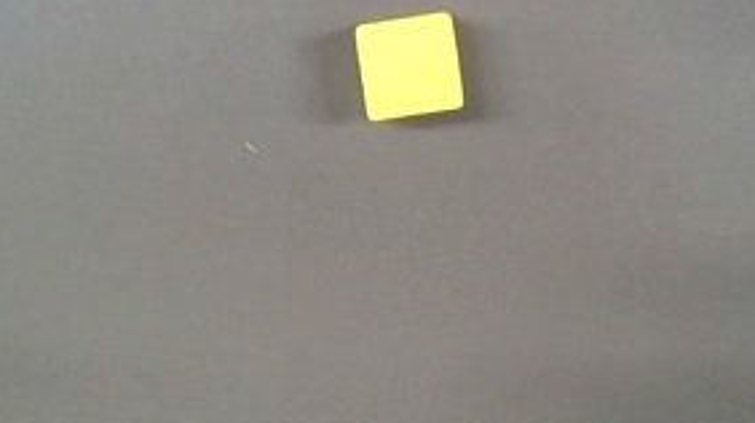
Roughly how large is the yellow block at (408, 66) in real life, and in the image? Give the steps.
Real size ≈ 4.9 cm
Opposite edges: (363, 74), (458, 59)
Apparent size = √((458 - 363)² + (74 - 59)²) = 96 px
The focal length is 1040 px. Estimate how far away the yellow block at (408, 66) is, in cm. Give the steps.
Depth = focal length × real size / apparent size = 1040 × 4.9 / 96 = 53.1 cm
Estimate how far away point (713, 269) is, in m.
0.585
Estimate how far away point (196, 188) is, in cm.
58.8
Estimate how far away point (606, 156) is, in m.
0.580
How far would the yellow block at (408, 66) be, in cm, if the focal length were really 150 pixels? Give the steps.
Depth = focal length × real size / apparent size = 150 × 4.9 / 96 = 7.7 cm
